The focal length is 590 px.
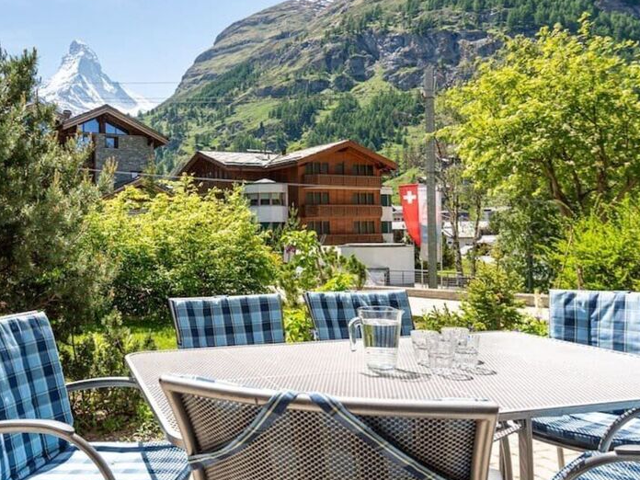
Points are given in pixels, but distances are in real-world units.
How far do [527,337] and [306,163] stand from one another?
29715 mm

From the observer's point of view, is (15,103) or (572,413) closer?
(572,413)

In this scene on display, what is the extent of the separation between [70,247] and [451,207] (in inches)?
1117

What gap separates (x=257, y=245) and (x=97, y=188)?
12.1 ft

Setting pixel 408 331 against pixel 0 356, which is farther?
pixel 408 331

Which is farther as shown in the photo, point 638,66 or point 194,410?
point 638,66

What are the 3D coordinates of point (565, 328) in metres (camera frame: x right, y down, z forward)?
(1.19, 0.44, 3.10)

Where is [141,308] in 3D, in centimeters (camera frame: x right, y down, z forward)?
(-238, 91, 759)

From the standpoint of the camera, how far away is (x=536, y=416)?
1.53 metres

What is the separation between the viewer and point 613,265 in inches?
261

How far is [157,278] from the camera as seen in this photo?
7.15 metres

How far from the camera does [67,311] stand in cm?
352

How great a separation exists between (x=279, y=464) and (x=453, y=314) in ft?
18.0

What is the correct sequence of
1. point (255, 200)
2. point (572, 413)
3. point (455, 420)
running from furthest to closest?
point (255, 200), point (572, 413), point (455, 420)

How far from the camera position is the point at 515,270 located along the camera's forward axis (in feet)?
52.9

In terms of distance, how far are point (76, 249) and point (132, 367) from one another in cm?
188

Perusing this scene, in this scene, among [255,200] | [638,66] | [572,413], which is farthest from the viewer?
[255,200]

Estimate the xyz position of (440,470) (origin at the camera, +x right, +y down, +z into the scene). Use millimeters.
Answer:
(175, 342, 905)

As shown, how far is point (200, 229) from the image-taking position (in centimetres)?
724

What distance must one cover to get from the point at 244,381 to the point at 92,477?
637 millimetres

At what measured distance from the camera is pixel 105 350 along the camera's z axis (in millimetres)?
3919

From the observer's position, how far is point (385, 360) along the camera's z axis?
6.51 ft

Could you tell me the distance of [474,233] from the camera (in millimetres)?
28677
